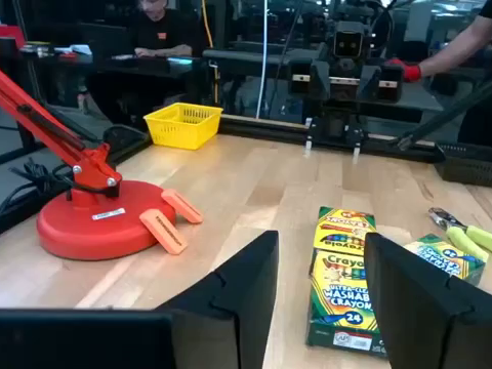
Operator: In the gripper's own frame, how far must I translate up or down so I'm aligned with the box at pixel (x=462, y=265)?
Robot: The gripper should go 14.9 cm down.
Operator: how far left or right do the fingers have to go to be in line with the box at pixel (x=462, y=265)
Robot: Just about 18.0 cm right.
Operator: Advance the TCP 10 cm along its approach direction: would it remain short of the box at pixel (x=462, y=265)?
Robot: Yes.
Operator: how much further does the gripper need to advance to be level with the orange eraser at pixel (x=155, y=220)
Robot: It's 23.4 cm.
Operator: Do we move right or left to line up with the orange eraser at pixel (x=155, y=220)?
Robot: Left for the orange eraser at pixel (x=155, y=220).
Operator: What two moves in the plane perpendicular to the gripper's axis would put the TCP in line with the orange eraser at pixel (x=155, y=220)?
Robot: You'd move 15.9 cm left and 10.3 cm down.
